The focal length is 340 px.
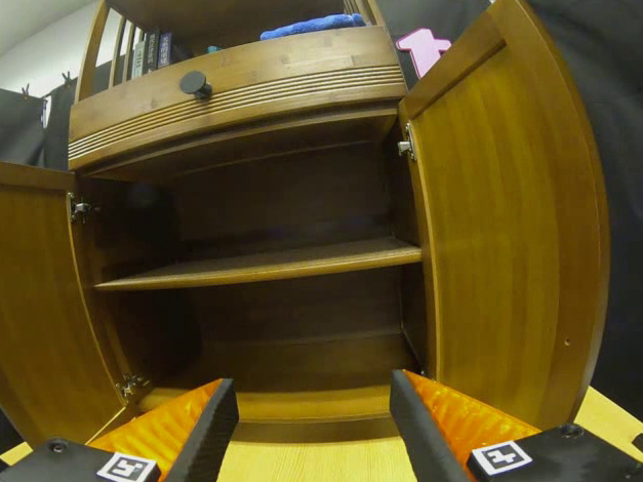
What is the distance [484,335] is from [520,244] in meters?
0.118

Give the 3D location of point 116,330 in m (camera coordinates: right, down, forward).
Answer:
(-0.395, 0.200, 0.526)

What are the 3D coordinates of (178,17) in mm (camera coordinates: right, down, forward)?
(-399, -738, 673)

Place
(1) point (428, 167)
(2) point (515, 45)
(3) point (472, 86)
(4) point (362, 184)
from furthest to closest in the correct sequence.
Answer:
(4) point (362, 184) > (1) point (428, 167) > (3) point (472, 86) > (2) point (515, 45)

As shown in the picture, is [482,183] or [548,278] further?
[482,183]

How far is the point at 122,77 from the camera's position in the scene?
710 millimetres

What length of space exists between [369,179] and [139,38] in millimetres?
865

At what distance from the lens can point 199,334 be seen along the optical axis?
0.860m

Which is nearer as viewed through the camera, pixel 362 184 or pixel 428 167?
pixel 428 167

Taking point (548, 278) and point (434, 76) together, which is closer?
point (548, 278)

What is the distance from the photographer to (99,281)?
19.92 inches

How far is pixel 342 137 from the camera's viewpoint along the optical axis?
56.5cm

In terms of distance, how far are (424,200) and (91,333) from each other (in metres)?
0.588

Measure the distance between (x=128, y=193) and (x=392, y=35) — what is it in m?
1.075

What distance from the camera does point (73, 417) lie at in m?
0.341

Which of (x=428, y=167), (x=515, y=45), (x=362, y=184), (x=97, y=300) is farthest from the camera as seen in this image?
(x=362, y=184)

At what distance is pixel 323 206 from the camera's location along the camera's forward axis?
2.631 feet

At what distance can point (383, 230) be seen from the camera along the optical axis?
2.598 ft

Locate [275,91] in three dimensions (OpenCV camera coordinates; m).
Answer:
(-0.062, -0.236, 0.412)

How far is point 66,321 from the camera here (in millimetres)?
400

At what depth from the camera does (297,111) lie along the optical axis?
1.354ft

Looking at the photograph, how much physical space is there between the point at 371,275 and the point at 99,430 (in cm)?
72.0

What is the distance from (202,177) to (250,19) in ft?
1.879
